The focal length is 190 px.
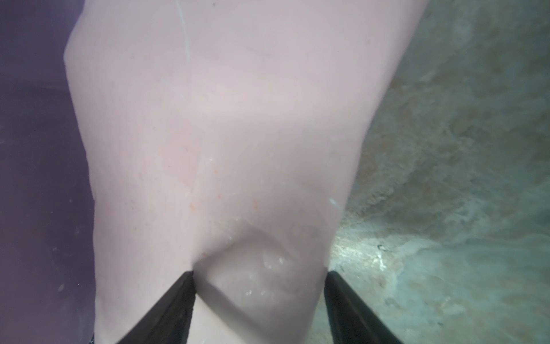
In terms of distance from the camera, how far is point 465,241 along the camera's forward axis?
0.105 meters

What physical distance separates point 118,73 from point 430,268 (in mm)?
192

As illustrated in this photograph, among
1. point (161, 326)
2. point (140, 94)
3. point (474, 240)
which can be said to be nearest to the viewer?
point (161, 326)

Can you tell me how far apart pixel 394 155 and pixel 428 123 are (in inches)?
0.87

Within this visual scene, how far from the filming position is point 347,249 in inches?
5.28

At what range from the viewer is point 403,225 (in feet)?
0.384

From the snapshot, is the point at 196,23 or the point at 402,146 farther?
the point at 402,146

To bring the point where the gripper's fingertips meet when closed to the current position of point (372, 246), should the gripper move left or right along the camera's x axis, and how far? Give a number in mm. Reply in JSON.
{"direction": "right", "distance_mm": 75}

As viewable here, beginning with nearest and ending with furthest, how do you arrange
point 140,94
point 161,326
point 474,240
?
point 161,326 < point 140,94 < point 474,240

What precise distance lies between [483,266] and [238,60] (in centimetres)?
15.7

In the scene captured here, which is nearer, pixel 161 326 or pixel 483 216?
pixel 161 326

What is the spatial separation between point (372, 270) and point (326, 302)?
5.4 cm

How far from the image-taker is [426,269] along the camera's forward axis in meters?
0.115

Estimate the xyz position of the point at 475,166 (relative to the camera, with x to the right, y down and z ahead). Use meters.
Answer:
(0.110, -0.003, 0.099)

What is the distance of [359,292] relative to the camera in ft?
0.443

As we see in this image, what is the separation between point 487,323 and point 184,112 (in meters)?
0.188

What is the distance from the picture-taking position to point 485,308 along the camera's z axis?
0.106 metres

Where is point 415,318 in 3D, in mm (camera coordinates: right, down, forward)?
(99, 87, 122)

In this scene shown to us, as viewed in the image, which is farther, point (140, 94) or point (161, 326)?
point (140, 94)

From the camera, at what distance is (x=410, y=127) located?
0.108 metres

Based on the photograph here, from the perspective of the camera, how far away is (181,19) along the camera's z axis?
0.069 m

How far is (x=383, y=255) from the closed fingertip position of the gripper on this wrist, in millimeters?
86

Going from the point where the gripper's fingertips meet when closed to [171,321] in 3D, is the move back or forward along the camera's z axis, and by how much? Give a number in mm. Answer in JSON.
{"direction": "back", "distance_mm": 29}

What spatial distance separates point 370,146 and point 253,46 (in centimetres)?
9.2

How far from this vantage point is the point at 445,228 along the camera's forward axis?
0.356 ft

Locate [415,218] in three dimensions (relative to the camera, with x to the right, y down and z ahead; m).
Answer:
(0.092, 0.026, 0.114)

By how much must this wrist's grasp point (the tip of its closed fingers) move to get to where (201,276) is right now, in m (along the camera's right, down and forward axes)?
(-0.036, 0.011, 0.026)
